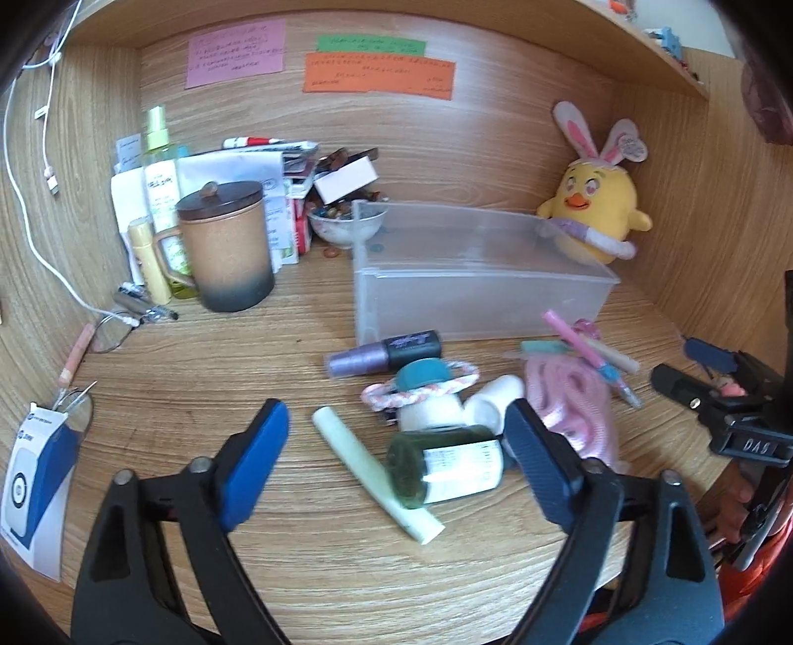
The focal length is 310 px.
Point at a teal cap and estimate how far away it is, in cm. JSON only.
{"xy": [421, 374], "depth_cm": 18.1}
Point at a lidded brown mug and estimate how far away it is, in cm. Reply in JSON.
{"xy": [226, 248], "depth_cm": 22.9}
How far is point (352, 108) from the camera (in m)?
0.340
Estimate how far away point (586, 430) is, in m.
0.153
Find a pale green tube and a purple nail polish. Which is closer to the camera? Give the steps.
Pale green tube: pixel (367, 472), depth: about 16.4 cm
Purple nail polish: pixel (382, 355), depth: about 22.3 cm
Comparison: 16.4 < 22.3
Closer to the camera: pale green tube
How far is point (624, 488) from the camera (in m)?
0.056
